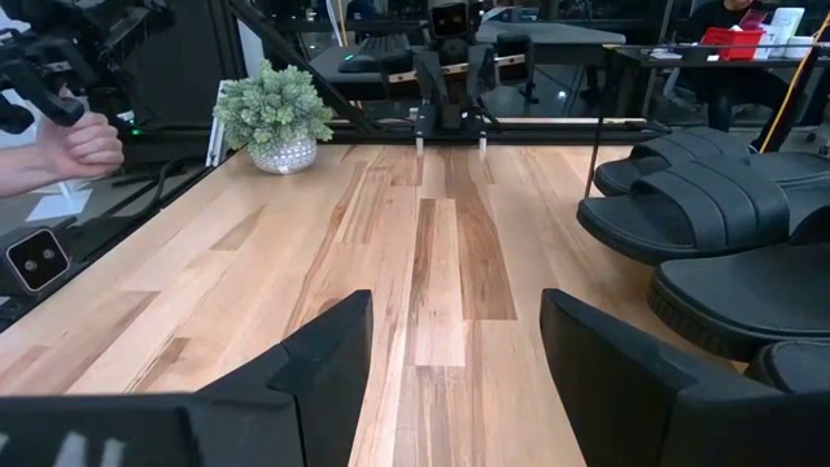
<question>Is the tool tip left of the wide strap at <733, 205>? Yes or no?</question>
<answer>Yes</answer>
<question>Does the TCP fall short of the wide strap at <733, 205> after 30 centimeters along its heading? Yes or no?</question>
<answer>No</answer>
